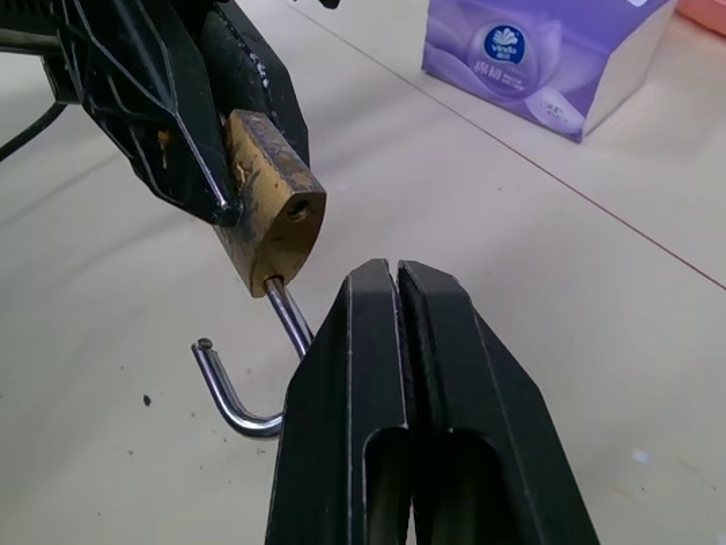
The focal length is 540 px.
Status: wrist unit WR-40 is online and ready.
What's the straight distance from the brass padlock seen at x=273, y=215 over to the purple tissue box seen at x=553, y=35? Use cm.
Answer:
25.5 centimeters
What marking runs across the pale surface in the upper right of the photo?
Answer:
A thin red line
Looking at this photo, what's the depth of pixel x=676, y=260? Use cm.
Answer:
24.8 centimeters
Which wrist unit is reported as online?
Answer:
WR-40
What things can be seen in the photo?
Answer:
Black gripper jaws, a padlock, a purple box, a pale surface and part of a cable
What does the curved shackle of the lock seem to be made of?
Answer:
It seems to be made of shiny, silver-coloured metal.
